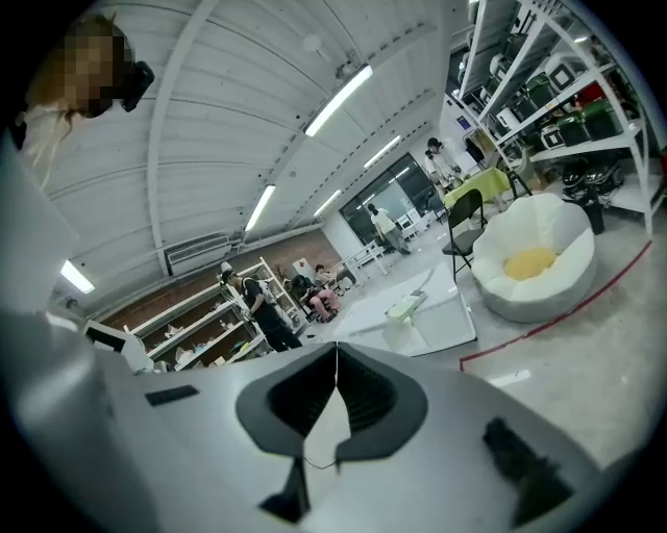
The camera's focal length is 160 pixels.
Could you estimate how far the spot at pixel (396, 333) is from the camera? Answer in m. No need to be exact. Return JSON.
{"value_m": 1.0}

What's the camera's distance to the spot at pixel (416, 204)? Answer in m. No need to be exact. Return JSON.
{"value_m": 4.6}

I'm checking: the spot at pixel (455, 251) further than 0.9 meters from the camera? Return JSON.
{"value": true}

Report the depth value at the spot at pixel (210, 221). Answer in m. No need to be exact. Return JSON.
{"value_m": 2.5}

Who is nearer to the camera, the spot at pixel (451, 226) or the spot at pixel (294, 234)? Return JSON.
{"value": "spot at pixel (451, 226)"}

